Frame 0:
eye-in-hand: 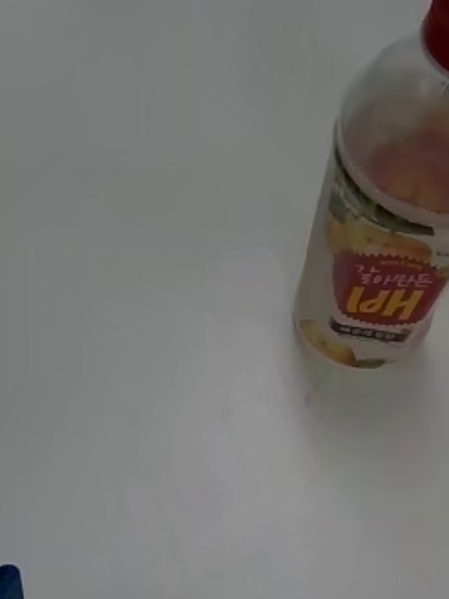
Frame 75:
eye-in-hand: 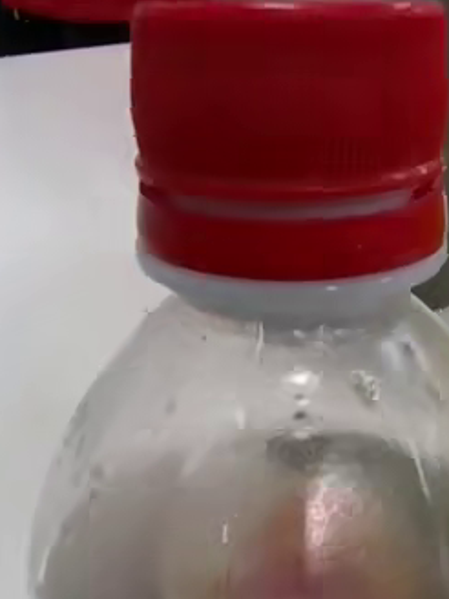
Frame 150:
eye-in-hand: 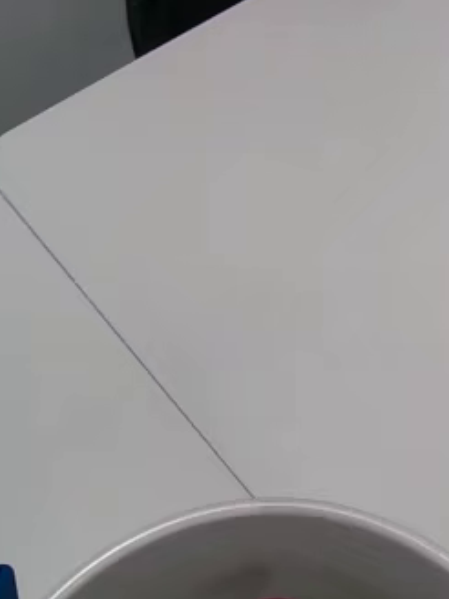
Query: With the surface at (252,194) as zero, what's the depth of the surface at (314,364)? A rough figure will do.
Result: About -104 mm
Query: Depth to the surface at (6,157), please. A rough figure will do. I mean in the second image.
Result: About 627 mm
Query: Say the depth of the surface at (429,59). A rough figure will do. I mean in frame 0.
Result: About 201 mm
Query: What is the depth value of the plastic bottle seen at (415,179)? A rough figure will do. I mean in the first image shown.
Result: About 219 mm
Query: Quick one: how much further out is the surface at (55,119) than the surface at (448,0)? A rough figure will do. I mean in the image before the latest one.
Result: About 407 mm
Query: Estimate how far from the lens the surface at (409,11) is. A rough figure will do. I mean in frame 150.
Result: About 759 mm
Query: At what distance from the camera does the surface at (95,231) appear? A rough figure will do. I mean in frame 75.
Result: About 515 mm
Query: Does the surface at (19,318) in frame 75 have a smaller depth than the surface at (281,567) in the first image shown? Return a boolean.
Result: False
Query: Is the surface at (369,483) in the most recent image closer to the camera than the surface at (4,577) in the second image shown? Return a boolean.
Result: False
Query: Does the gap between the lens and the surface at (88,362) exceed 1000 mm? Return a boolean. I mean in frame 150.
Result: False
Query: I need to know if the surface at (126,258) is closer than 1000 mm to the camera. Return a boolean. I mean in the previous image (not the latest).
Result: True
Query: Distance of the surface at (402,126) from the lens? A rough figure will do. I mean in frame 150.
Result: About 664 mm
